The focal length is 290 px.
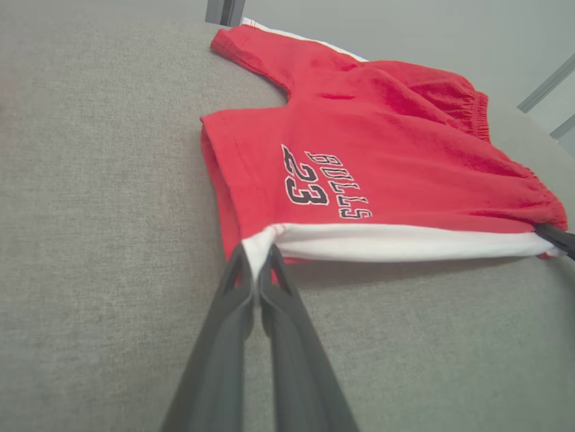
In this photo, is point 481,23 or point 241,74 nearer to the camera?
point 241,74

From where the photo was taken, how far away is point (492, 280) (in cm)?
22.9

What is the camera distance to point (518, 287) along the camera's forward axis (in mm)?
240

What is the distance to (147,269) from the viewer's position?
0.434 ft

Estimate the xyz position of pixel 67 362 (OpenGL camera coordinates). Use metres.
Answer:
(-0.086, -0.057, -0.102)

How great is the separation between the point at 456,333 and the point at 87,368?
0.205m

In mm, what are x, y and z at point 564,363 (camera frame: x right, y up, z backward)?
(207, -110, -218)

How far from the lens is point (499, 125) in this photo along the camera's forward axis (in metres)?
0.479

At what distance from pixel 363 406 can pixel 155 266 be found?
124 mm

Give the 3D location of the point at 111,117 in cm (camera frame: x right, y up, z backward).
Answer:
(-11.0, 6.2, -17.5)

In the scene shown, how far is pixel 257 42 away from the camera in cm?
27.9

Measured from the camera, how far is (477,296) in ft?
0.700

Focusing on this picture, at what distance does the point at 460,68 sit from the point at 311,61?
76.0 centimetres

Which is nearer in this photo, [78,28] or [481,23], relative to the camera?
[78,28]

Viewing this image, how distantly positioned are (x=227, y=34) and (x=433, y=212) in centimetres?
23.3

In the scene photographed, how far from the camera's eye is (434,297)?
197 mm

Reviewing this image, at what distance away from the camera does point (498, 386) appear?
0.601ft

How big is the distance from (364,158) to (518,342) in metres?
0.169

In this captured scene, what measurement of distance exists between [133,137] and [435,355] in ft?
0.732

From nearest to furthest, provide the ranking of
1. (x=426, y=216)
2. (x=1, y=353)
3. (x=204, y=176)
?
(x=1, y=353) → (x=204, y=176) → (x=426, y=216)

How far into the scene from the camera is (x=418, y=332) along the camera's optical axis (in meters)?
0.178

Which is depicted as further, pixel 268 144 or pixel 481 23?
pixel 481 23

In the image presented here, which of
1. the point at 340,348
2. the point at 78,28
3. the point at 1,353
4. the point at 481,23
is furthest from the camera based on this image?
the point at 481,23
